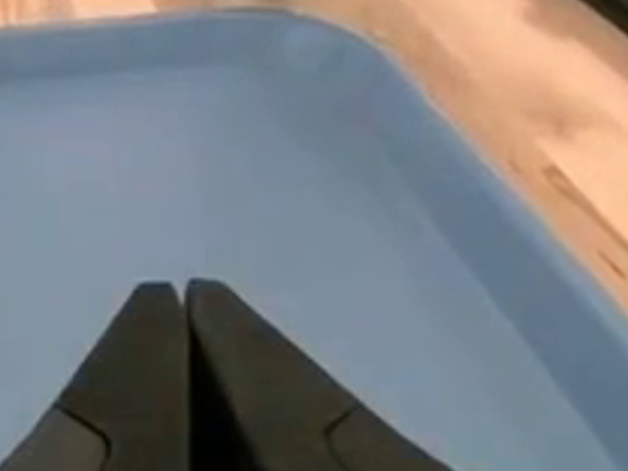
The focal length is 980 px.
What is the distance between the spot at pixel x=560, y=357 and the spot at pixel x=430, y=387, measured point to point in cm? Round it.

4

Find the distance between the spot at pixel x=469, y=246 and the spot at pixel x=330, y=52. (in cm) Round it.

13

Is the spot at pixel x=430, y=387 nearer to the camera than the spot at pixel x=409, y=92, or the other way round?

spot at pixel x=430, y=387

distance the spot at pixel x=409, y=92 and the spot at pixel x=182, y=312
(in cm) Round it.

33

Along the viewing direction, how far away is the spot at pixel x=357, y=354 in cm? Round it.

33

